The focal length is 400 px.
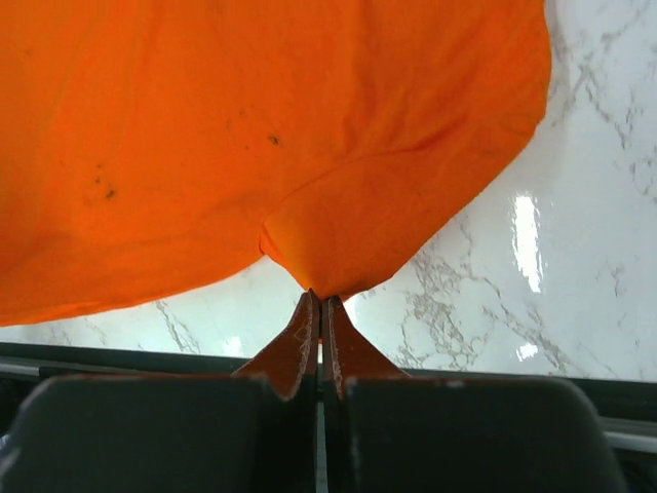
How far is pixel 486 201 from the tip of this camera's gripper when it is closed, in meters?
0.171

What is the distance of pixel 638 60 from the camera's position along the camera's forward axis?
0.230 meters

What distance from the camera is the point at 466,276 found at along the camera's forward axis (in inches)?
11.12

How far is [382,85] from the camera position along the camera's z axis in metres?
0.275

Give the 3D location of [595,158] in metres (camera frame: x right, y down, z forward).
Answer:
(0.165, -0.055, 0.244)

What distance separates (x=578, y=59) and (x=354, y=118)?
141 millimetres

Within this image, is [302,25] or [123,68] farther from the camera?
[123,68]

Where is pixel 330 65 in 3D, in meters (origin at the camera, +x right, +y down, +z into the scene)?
(0.002, -0.131, 0.287)

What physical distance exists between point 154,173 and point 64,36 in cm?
16.3

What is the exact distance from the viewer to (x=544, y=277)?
26.5cm

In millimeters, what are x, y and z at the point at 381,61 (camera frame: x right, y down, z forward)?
(37, -128, 274)

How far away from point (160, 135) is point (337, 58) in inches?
6.75

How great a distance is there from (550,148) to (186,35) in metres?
0.291

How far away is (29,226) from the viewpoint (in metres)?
0.429

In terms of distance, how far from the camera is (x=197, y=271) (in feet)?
1.183

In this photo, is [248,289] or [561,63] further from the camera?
[248,289]

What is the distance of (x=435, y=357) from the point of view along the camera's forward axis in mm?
300

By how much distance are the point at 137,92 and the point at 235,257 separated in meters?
0.172

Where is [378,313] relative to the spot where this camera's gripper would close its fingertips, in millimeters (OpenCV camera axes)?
(42, 30, 161)

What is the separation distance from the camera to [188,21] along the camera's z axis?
12.84 inches

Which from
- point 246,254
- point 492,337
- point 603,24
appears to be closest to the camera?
point 603,24

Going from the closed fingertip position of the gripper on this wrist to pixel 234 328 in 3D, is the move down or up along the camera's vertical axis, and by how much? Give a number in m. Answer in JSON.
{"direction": "down", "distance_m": 0.052}

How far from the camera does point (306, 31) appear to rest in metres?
0.290

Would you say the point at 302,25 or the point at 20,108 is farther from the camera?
the point at 20,108

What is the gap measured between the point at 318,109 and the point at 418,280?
0.478 ft

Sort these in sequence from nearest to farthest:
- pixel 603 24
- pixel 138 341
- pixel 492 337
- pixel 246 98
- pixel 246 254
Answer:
pixel 603 24 < pixel 492 337 < pixel 246 98 < pixel 246 254 < pixel 138 341

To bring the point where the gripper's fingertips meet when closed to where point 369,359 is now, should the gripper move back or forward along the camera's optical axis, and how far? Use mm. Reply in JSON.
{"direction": "back", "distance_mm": 63}
